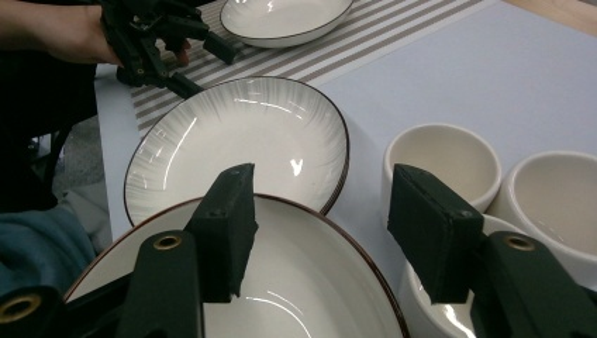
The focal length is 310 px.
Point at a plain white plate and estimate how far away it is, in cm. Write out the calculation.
Pixel: (282, 17)
Endpoints: (221, 23), (340, 23)
Size in the image = 340 − 221 = 119 px
Physical size ≈ 15.3 cm
Distance from the camera = focal length × physical size ÷ size in the image = 310 × 15.3 ÷ 119 = 39.9 cm
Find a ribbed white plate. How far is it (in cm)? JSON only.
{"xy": [240, 141], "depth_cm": 28.6}
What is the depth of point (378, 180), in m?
0.249
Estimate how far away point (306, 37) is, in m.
0.354
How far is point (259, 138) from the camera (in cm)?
28.3
